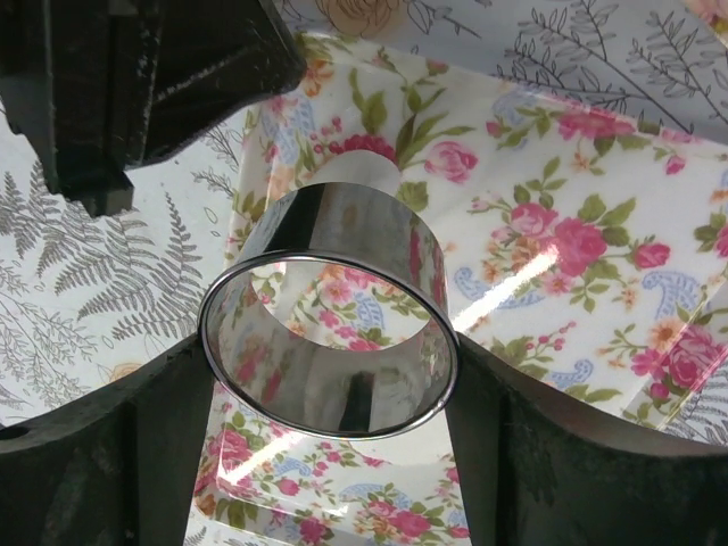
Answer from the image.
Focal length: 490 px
Identify the one closer to the camera: the spot at (507, 150) or the spot at (187, 234).
The spot at (507, 150)
The spot at (538, 73) — depth, in cm? Round it.
18 cm
Distance from camera: which is greater, the spot at (32, 339) or the spot at (294, 106)?
The spot at (32, 339)
More than 10 cm between the camera and the spot at (289, 99)?
Yes
Depth of the spot at (40, 87) from the viewer, in cm? Round it.
9 cm
Length of the straight line joining the spot at (538, 73) and the spot at (507, 150), in cm? Round it.
3 cm
